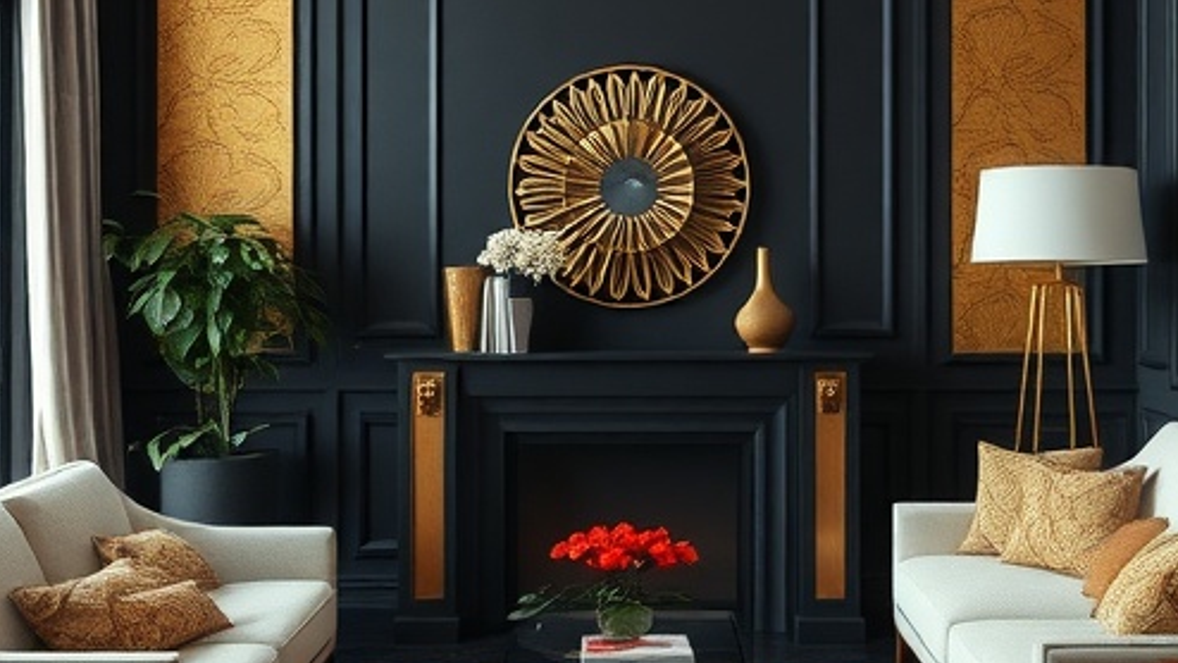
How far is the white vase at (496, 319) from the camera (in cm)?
655.1
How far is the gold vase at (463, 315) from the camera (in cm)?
657.8
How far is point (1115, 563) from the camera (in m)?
4.879
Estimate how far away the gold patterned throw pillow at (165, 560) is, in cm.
494.1
